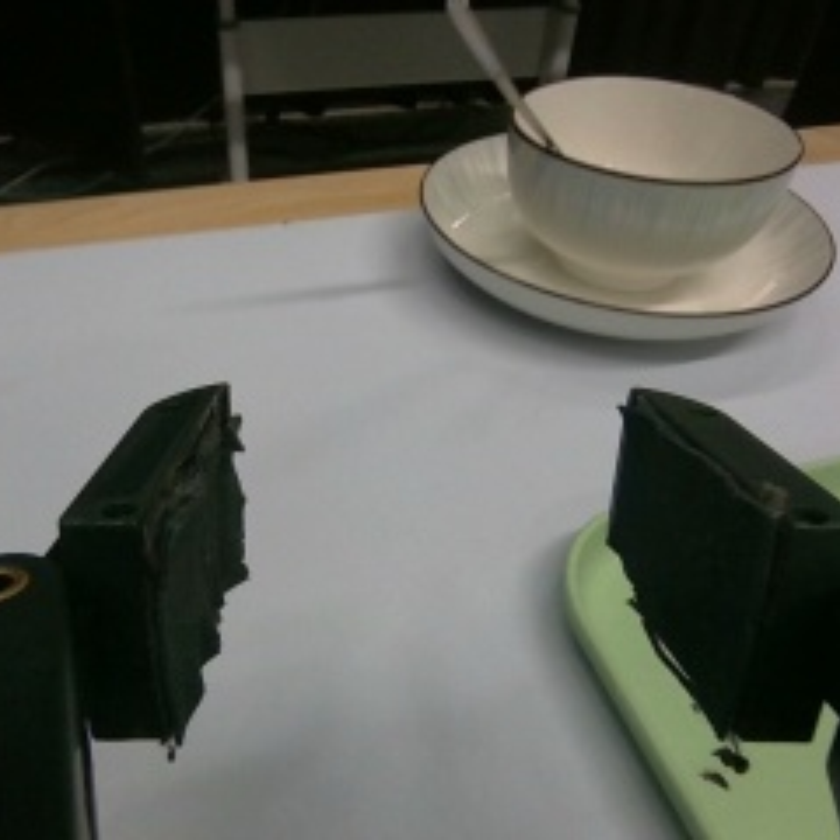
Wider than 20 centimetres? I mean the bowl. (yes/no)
no
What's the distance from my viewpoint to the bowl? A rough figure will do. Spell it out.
twenty-seven centimetres
